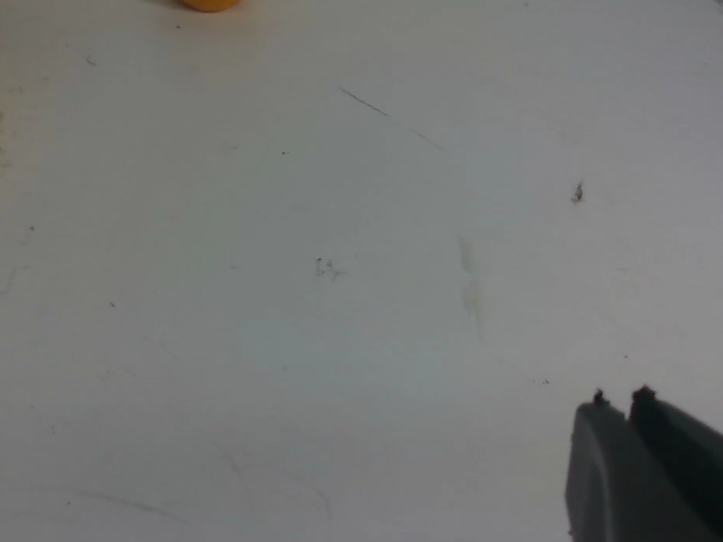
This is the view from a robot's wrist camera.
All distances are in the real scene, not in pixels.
> dist the spot at (650, 430) to the spot at (211, 107)? A rough figure will do.
Looks like 0.35 m.
> How far back from the lens is the spot at (650, 430)? A rough figure will do.
It's 0.10 m away.
> i need the depth for the spot at (517, 176)
A rough figure will do.
Estimated at 0.39 m.
> How far would I have to move to get from the spot at (87, 470) to the spot at (234, 298) in a straight line? A rough figure will do.
Best guess: 0.09 m.
> What's the camera's distance to the spot at (87, 470)? A rough figure will do.
Estimated at 0.23 m.
